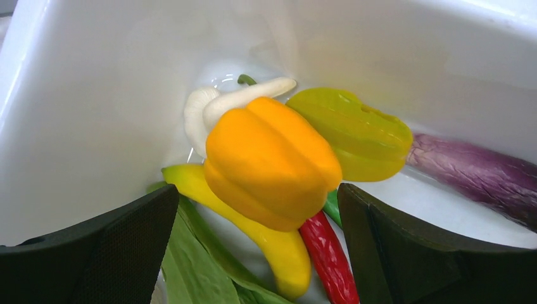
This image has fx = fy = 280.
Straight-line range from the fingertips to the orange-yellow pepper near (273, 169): 2 cm.
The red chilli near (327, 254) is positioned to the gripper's right.
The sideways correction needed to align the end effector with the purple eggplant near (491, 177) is 16 cm right.
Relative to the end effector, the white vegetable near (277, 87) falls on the right.
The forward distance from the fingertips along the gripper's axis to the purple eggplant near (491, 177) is 3 cm.
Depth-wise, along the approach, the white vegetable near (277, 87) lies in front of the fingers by 10 cm.
